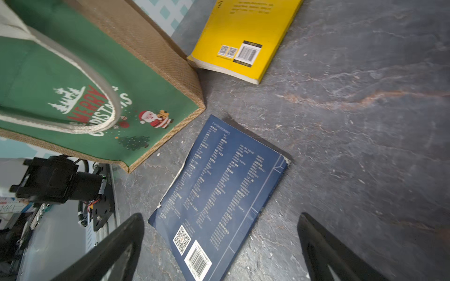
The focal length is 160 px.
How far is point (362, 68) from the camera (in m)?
0.17
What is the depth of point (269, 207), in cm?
17.8
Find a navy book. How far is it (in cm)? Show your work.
Pixel: (204, 217)
Edges: (177, 263), (250, 136)
Apparent span = √((250 − 177)² + (263 − 136)²) = 146 px
Actual span ≈ 18.2 cm
Depth = focal length × actual span ÷ apparent span = 160 × 18.2 ÷ 146 = 19.9 cm
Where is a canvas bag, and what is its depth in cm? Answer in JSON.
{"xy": [47, 91], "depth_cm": 21.0}
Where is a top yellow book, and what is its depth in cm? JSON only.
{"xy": [246, 27], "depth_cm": 26.5}
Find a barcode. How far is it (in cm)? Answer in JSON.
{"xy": [197, 260], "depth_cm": 19.3}
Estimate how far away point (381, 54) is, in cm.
16.9
